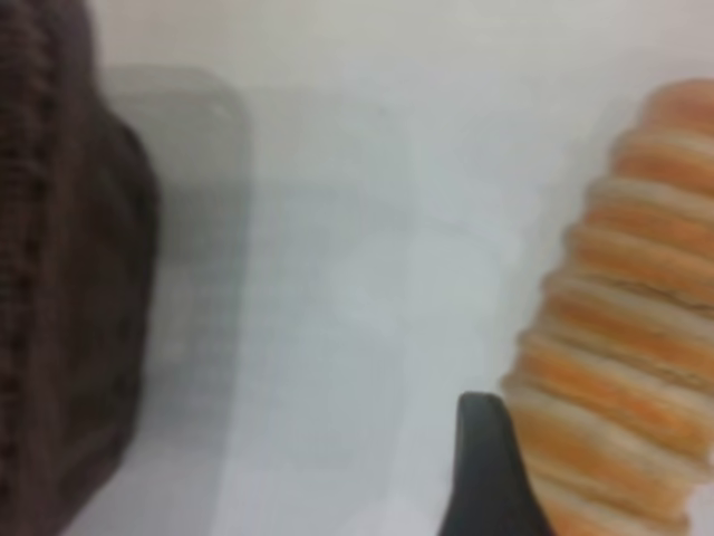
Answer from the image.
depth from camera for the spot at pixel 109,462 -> approx. 24.8cm
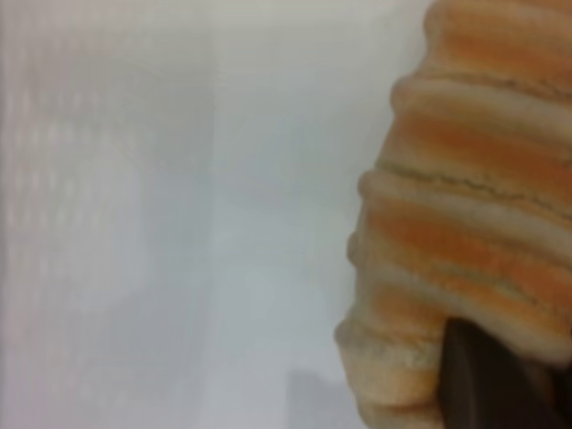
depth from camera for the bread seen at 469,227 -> approx. 10.9cm
